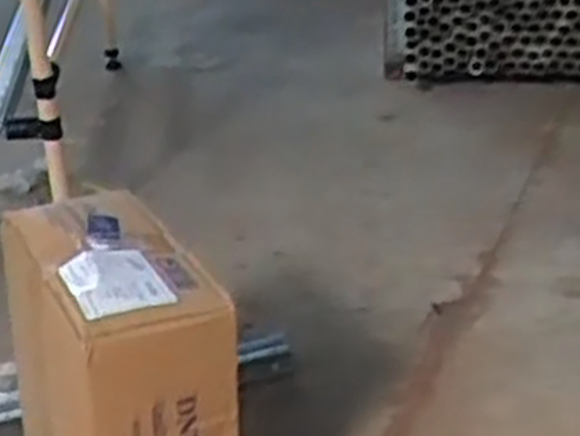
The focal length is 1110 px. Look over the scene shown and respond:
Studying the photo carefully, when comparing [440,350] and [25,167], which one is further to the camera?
[25,167]

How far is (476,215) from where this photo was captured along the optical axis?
68.76 inches

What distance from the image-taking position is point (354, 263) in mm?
1603

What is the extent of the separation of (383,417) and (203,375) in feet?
1.304

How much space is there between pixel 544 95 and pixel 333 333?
96.0 centimetres

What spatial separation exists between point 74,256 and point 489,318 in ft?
2.244

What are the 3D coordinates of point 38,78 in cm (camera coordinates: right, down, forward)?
(-35.4, -19.5, 157.1)

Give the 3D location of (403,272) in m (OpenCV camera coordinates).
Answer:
(0.159, 0.077, 1.565)

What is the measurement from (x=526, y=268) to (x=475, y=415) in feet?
1.186

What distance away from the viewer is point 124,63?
2.416 meters

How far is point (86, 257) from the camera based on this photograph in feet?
3.187

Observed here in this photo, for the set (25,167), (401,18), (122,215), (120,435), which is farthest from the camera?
(401,18)

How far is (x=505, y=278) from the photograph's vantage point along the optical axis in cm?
155.6

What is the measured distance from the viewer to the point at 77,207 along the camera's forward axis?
1071mm

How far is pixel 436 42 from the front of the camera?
221.0 cm

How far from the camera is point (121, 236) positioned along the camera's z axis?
1018 mm

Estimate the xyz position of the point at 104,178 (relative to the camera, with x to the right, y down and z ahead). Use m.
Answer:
(-0.339, -0.072, 2.037)

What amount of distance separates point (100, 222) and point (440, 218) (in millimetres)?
824

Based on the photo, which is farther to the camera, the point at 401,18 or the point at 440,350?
the point at 401,18

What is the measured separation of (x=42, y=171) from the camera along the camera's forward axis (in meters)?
1.829

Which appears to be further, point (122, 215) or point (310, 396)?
point (310, 396)

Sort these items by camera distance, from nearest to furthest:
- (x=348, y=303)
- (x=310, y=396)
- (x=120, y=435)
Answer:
(x=120, y=435) → (x=310, y=396) → (x=348, y=303)

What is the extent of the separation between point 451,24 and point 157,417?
4.761 feet
